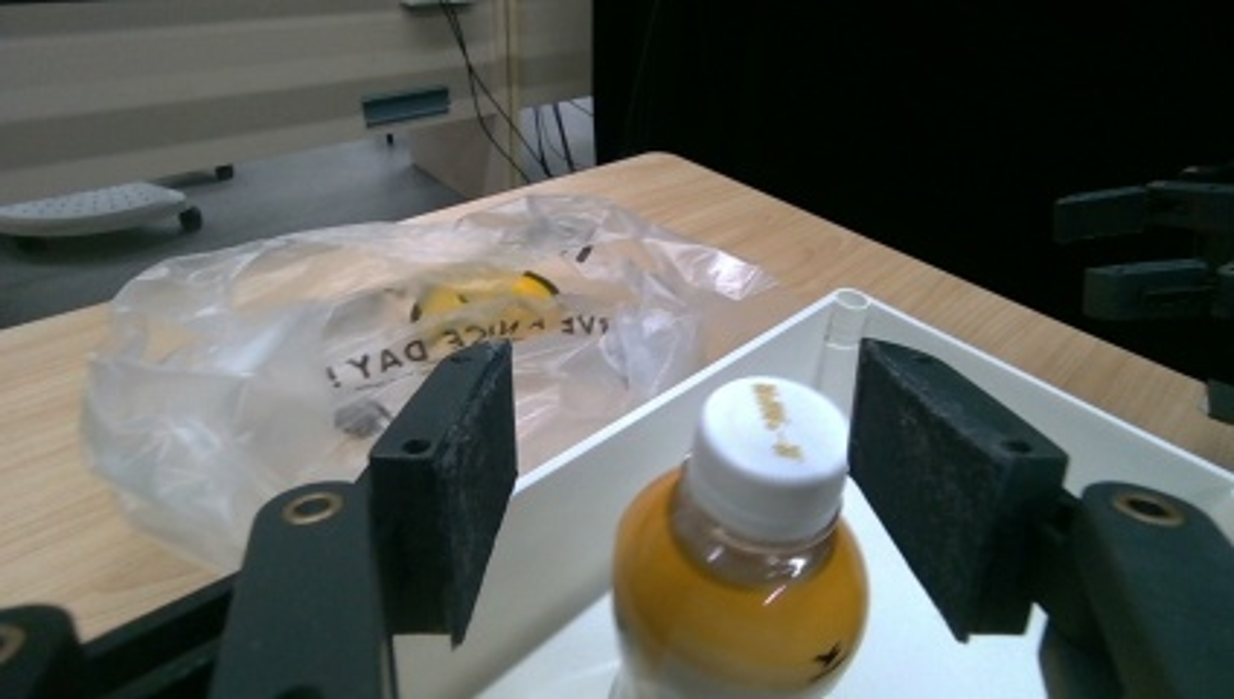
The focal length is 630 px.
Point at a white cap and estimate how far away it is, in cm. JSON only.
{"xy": [769, 458], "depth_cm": 12.0}
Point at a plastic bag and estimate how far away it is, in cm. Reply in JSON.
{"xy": [280, 339], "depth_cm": 29.2}
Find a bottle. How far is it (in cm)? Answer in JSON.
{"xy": [737, 566], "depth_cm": 12.5}
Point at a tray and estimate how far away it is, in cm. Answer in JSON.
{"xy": [536, 650], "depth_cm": 24.9}
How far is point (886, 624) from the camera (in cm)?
26.7
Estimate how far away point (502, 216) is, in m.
0.370
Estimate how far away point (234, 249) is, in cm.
31.8
